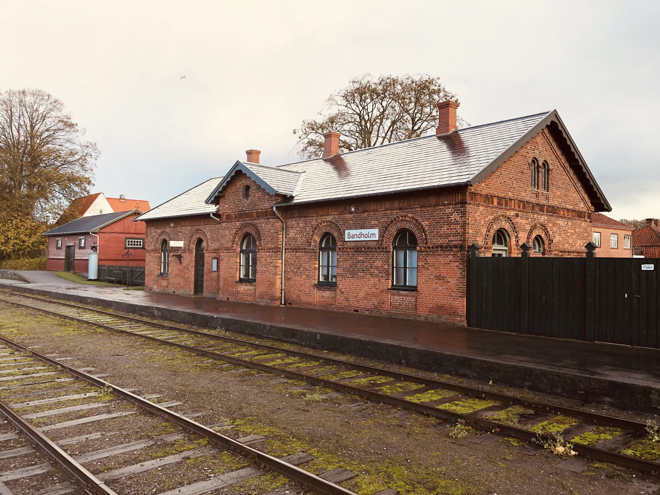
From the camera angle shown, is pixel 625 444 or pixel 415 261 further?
pixel 415 261

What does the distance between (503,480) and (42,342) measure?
10860 millimetres

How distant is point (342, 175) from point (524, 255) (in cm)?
780

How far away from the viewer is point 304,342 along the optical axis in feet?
37.5

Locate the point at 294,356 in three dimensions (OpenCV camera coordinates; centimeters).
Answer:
(-72, 225, 1021)

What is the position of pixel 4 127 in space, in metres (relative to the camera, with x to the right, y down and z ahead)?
(-26.21, -9.63, 39.84)

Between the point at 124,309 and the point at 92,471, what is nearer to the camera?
the point at 92,471

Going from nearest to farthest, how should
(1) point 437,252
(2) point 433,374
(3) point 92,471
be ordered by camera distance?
(3) point 92,471, (2) point 433,374, (1) point 437,252

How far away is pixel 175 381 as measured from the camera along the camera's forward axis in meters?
8.04

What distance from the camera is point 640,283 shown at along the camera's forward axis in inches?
380

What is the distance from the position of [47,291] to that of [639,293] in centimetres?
2418

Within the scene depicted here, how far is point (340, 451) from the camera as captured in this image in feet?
16.9

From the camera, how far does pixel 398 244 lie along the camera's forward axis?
1429cm

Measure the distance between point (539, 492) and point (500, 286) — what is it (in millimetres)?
7914

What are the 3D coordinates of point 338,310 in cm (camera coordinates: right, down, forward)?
(27, 198, 1566)

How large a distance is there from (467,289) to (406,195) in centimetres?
313

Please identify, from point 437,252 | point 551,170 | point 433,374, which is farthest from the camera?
point 551,170

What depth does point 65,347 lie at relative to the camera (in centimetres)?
1098

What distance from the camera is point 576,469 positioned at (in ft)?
15.8

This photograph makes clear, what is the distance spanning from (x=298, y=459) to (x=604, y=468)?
2986 mm

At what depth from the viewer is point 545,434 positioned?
221 inches

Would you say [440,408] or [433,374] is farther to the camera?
[433,374]

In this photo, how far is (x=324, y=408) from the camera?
6.73 m
